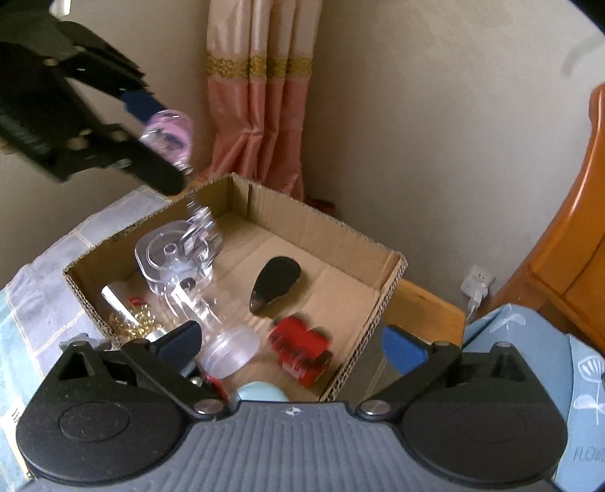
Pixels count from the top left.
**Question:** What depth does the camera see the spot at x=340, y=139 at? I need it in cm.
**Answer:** The depth is 83 cm.

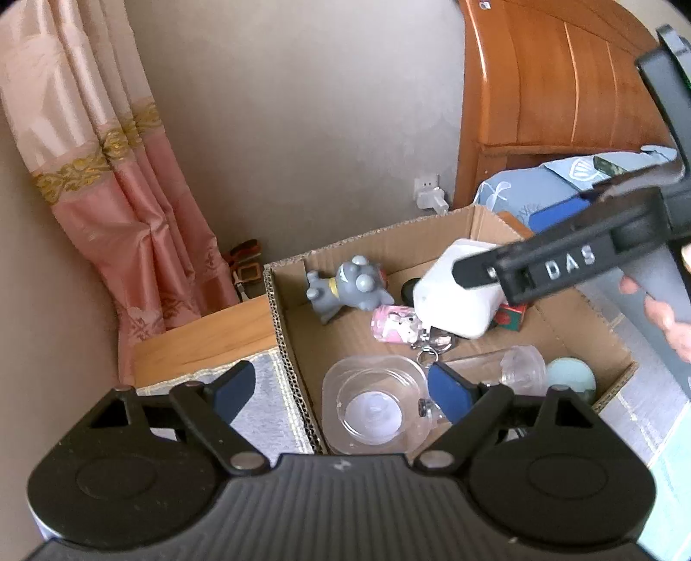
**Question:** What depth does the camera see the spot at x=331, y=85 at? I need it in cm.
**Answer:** The depth is 67 cm.

